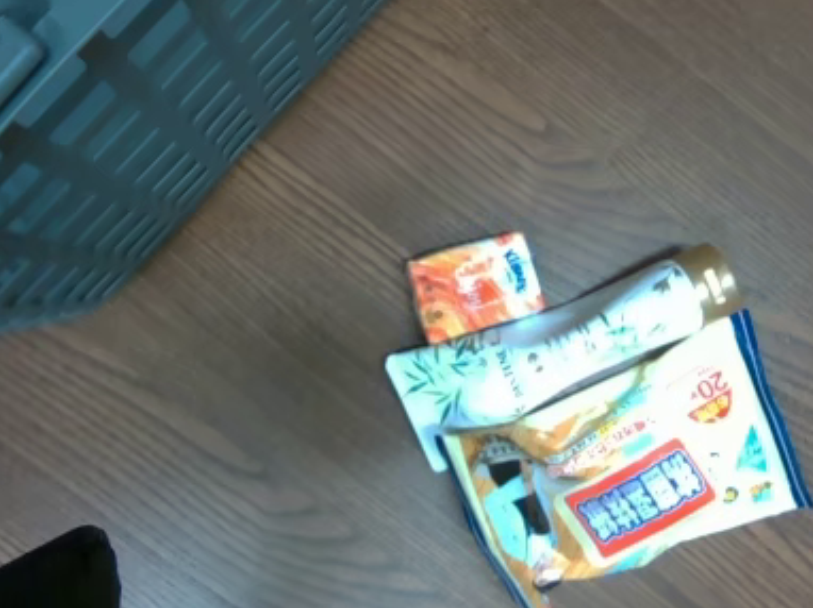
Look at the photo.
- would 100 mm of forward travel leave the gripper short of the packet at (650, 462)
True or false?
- True.
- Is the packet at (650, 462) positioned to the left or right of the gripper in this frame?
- Right for the packet at (650, 462).
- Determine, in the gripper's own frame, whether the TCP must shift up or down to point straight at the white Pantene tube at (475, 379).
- It's down.
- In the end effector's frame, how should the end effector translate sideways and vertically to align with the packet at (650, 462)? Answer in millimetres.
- Move the gripper 108 mm right and 186 mm down.
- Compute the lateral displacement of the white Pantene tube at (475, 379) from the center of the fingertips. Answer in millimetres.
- Estimate: 2 mm right.
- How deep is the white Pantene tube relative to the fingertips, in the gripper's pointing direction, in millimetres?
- I'd say 284 mm.
